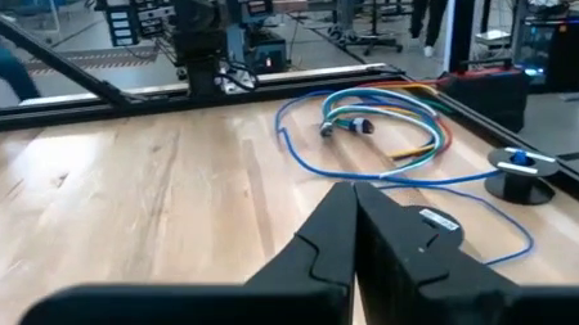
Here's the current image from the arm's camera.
Query: Give the 3D distance separating pixel <48, 254> and pixel <296, 163>. Measure in millimetres. Return JSON.
Result: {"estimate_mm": 274}
Query: Report the depth value at pixel <507, 43>. Measure in millimetres. Return JSON.
Result: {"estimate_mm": 3477}
Query: what is distance of pixel <462, 68> to the camera
Measure in millimetres. Return JSON.
Result: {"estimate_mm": 2374}
